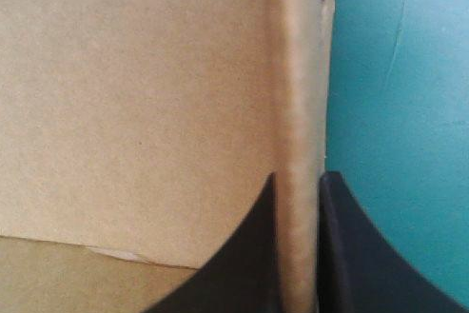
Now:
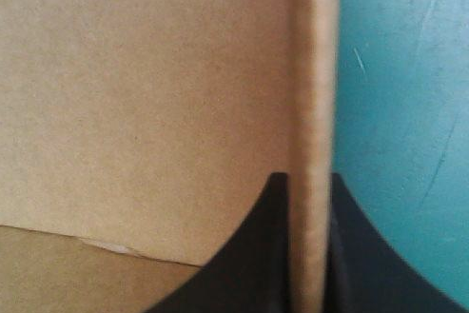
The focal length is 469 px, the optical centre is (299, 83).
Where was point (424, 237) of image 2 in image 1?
[398, 113]
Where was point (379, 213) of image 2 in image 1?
[349, 95]
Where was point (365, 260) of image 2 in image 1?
on the gripper
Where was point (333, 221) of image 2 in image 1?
on the gripper
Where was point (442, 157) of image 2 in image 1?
[404, 26]
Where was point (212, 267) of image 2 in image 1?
on the gripper
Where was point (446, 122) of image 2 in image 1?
out of view
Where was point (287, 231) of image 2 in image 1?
on the gripper
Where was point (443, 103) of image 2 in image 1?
out of view
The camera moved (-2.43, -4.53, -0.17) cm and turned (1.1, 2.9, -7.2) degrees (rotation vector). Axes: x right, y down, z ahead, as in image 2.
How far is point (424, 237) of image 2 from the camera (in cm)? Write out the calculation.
Match in image 1: (398, 113)
Lens distortion: small
With the camera's turn undone = (398, 113) rotated by (-1.1, -2.9, 7.2) degrees = (369, 132)
Disparity in y = 132 − 237 = -105 px
Pixels from centre = 132 − 83 = 49 px
Depth = (focal length × move down − pixels from centre × move ahead) ÷ disparity = (469 × (-4.53) − 49 × (-0.17)) ÷ (-105) = (-2124.57 − (-8.33)) ÷ (-105) = -2116.24 ÷ (-105) = 20.2 cm
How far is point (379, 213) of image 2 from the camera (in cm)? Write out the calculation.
Match in image 1: (349, 95)
Lens distortion: small
With the camera's turn undone = (349, 95) rotated by (-1.1, -2.9, 7.2) degrees = (323, 109)
Disparity in y = 109 − 213 = -104 px
Pixels from centre = 109 − 83 = 26 px
Depth = (focal length × move down − pixels from centre × move ahead) ÷ disparity = (469 × (-4.53) − 26 × (-0.17)) ÷ (-104) = (-2124.57 − (-4.42)) ÷ (-104) = -2120.15 ÷ (-104) = 20.4 cm
